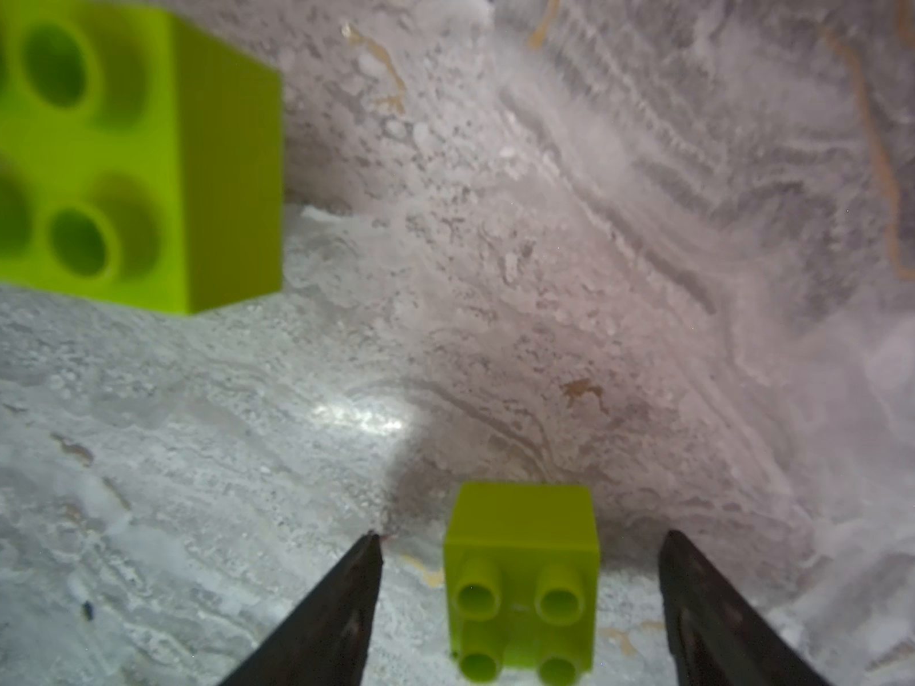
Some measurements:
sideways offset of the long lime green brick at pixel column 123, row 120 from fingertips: left 4.3cm
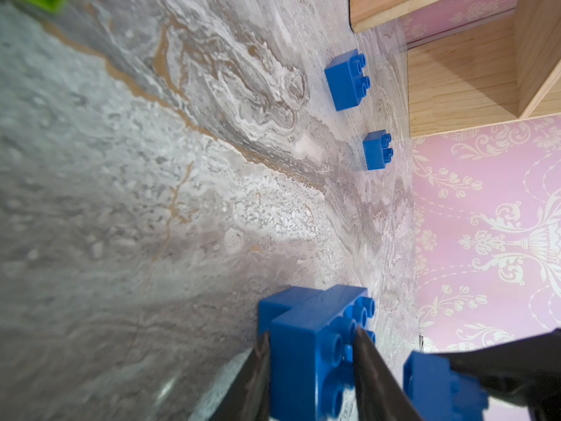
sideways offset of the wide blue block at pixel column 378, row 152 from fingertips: right 6.9cm
